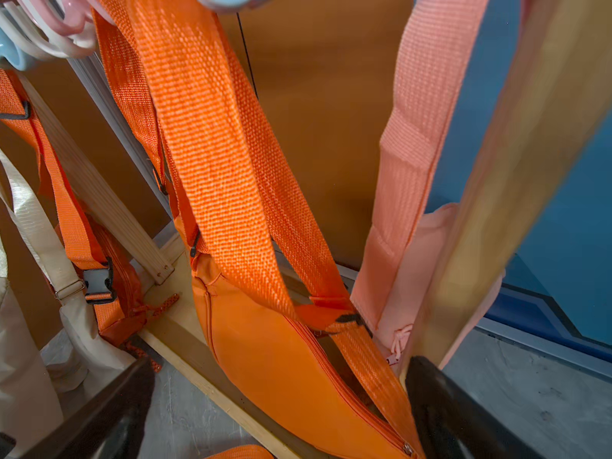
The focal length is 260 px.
Input: how far is the spot at pixel (x=71, y=20) from the spot at pixel (x=120, y=416) in real life
Output: 211 millimeters
Input: depth of the spot at pixel (x=539, y=337)
Output: 451 millimeters
Input: What's the camera depth reading for the spot at pixel (x=71, y=20)?
Output: 145 millimeters
Input: Depth of the spot at pixel (x=350, y=97) from the viewer?
Output: 324 millimeters
Input: which one is more distant the spot at pixel (x=515, y=172) or the spot at pixel (x=187, y=282)
Output: the spot at pixel (x=187, y=282)
Input: For this image, determine the depth of the spot at pixel (x=466, y=65).
Output: 89 millimeters
Input: Estimate how far from the lens the spot at pixel (x=120, y=416) is.
Output: 73 millimeters
